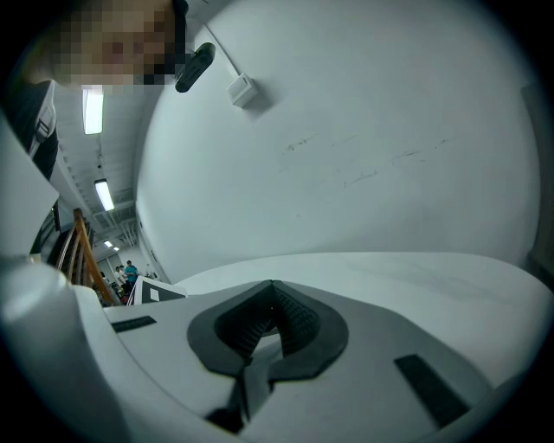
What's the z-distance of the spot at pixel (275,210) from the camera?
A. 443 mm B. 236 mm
A

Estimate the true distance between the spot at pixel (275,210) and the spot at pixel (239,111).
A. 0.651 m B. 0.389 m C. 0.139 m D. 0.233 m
B

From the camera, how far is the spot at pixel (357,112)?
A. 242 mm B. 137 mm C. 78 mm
A

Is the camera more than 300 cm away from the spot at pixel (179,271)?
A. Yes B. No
B

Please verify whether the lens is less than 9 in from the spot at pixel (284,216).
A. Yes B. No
B

